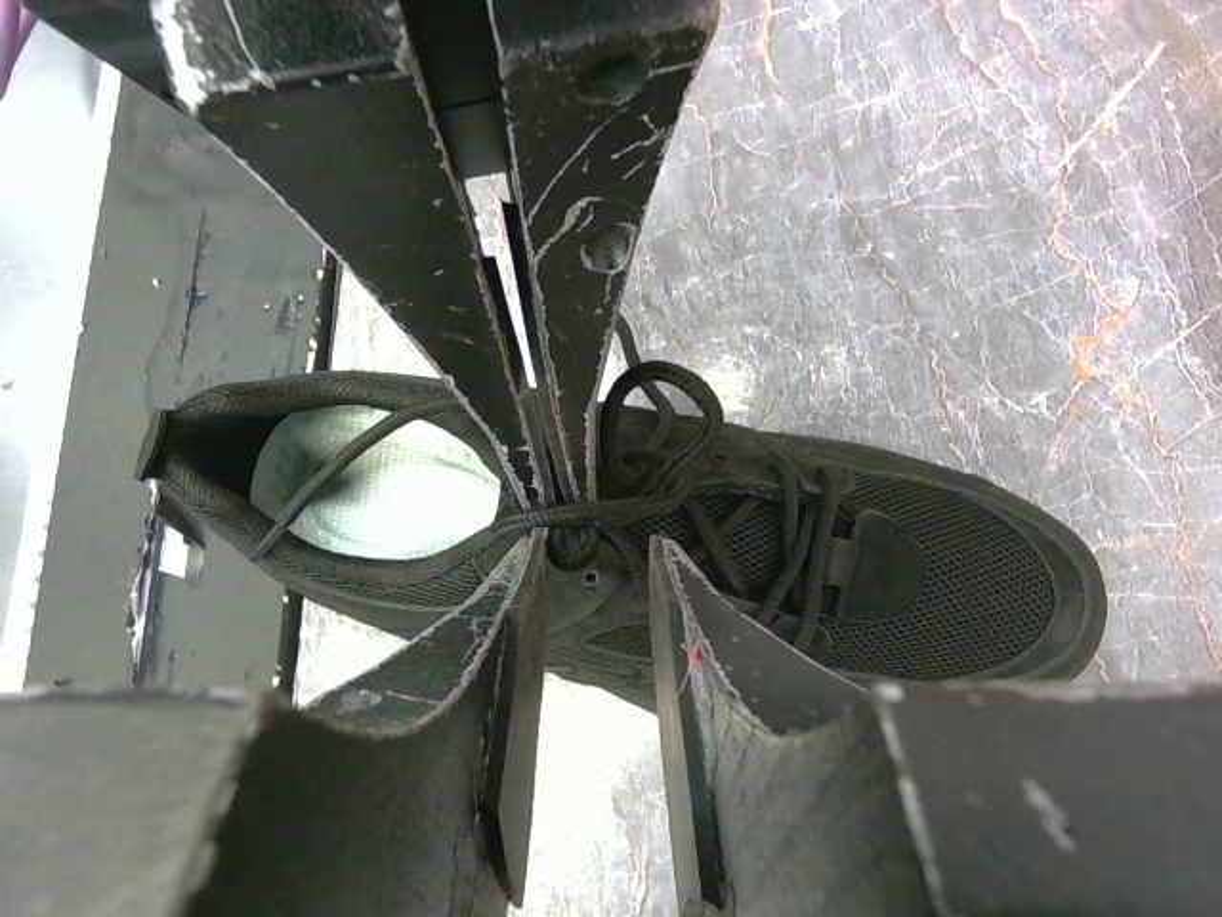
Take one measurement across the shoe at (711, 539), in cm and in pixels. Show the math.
Real size ≈ 25.1 cm
Edge pixels: (203, 392), (1092, 649)
Size in pixels = sqrt((1092 - 203)^2 + (649 - 392)^2) = 925 px
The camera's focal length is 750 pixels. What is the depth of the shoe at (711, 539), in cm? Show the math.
Distance from the camera = focal length * real size / size in pixels = 750 * 25.1 / 925 = 20.4 cm
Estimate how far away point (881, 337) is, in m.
0.284
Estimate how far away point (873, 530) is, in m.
0.199
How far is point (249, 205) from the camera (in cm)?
33.4
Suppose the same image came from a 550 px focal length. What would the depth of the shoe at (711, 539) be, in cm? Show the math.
Distance from the camera = focal length * real size / size in pixels = 550 * 25.1 / 925 = 14.9 cm
